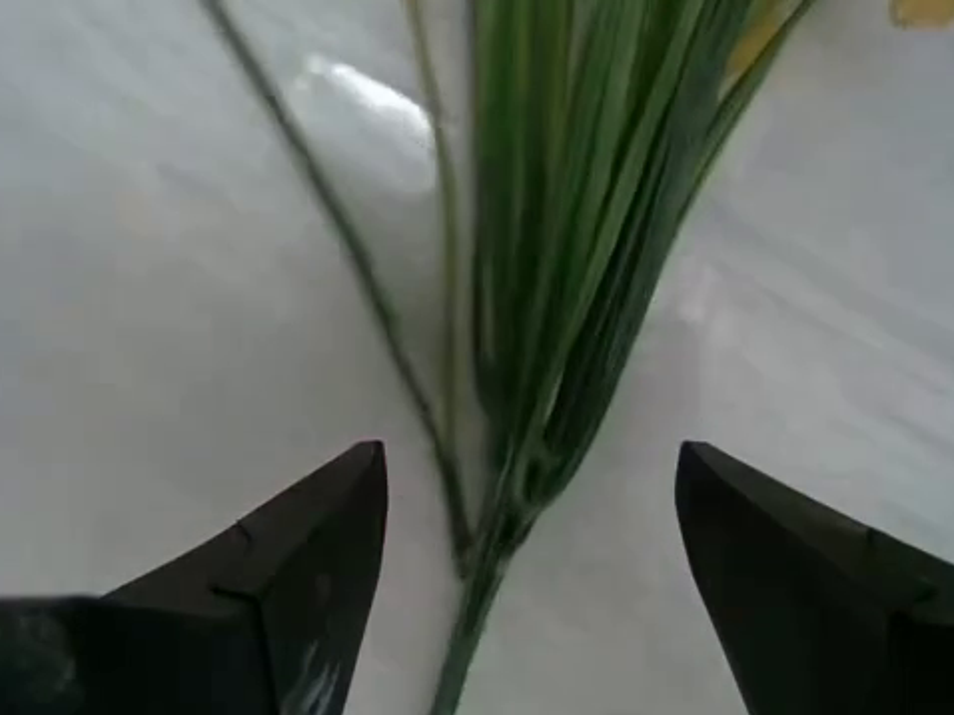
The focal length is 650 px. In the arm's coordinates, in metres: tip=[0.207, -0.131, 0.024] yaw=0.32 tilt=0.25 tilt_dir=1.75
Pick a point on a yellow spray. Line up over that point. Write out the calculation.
Yellow spray: at (577, 300)
Going straight down, the gripper lands at: (526, 450)
Gap right in the image ≈ 0.008 m
Gap up in the image ≈ 0.029 m
Image right, in the arm's axes = (cos(yaw), sin(yaw)) = (cos(0.32), sin(0.32)) = (0.949, 0.315)
Image up, in the arm's axes = (-sin(yaw), cos(yaw)) = (-0.315, 0.949)
Move = gap right * image right + gap up * image up = 0.008 * (0.949, 0.315) + 0.029 * (-0.315, 0.949) = (-0.002, 0.030) m
New position = tip + move = (0.207, -0.131) + (-0.002, 0.030) = (0.205, -0.101) m
Distance to move = sqrt((-0.002)^2 + 0.030^2) = 0.030 m
Lined up before moving (within 0.02 m)? 0.030 >= 0.02, so no
